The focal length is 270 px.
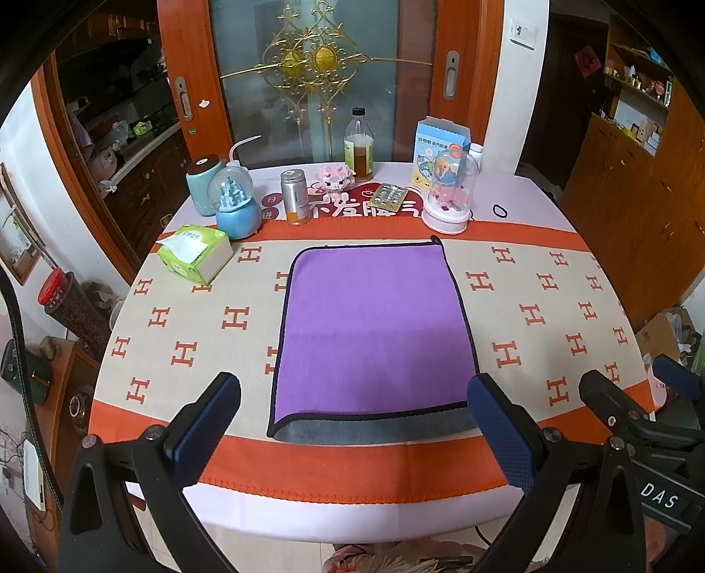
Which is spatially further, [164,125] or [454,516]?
[164,125]

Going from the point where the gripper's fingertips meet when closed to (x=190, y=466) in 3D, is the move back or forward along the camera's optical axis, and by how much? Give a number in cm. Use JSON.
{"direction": "back", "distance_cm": 6.6}

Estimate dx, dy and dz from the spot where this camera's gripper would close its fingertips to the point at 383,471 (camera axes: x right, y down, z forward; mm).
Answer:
(40, 177, 153)

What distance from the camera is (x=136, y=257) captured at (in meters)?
1.127

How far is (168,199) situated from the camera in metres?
1.436

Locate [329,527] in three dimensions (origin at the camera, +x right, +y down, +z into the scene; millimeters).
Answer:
(-26, 275, 239)

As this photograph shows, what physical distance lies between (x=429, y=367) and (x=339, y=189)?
17.28 inches

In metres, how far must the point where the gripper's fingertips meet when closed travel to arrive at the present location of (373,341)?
0.264

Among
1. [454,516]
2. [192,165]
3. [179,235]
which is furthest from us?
[192,165]

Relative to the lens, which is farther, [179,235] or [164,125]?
[164,125]

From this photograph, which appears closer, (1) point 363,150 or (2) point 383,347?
(2) point 383,347

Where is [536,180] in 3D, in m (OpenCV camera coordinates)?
(2.057, -1.313, 2.276)

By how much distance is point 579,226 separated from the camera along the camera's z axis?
1562mm

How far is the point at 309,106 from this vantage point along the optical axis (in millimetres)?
644

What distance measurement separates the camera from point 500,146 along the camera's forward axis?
682 millimetres

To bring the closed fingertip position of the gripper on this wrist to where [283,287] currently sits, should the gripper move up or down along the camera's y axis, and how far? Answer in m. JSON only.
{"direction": "up", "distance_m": 0.054}

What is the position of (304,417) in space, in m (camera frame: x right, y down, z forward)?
(-0.056, 0.145, 0.306)

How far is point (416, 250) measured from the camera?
497 millimetres

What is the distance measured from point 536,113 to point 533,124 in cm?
16.7

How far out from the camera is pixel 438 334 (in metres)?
0.395

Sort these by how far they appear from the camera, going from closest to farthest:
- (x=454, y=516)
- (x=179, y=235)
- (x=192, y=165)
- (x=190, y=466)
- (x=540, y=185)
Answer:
(x=190, y=466) < (x=454, y=516) < (x=179, y=235) < (x=192, y=165) < (x=540, y=185)

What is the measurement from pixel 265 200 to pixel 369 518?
67.8 cm

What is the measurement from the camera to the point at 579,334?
38.2 centimetres

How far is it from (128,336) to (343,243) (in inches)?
18.65

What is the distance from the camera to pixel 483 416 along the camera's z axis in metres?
0.093

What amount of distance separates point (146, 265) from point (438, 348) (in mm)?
646

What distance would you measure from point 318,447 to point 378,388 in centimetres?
11.1
